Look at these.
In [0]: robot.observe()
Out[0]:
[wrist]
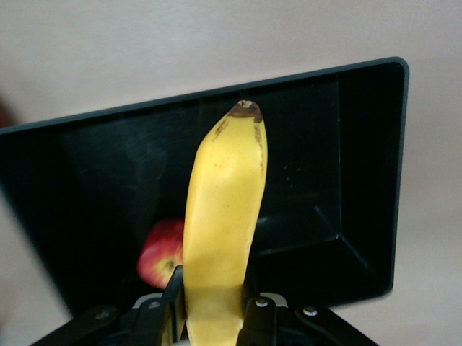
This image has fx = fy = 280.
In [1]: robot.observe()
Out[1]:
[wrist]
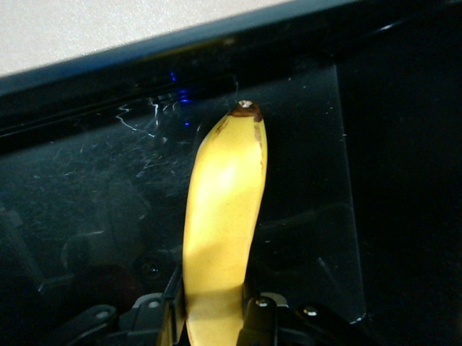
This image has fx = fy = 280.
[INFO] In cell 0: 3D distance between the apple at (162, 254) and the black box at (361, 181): 229mm
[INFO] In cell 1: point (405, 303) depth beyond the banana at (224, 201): 55mm
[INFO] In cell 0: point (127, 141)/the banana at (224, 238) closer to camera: the banana at (224, 238)
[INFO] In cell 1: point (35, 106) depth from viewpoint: 95mm
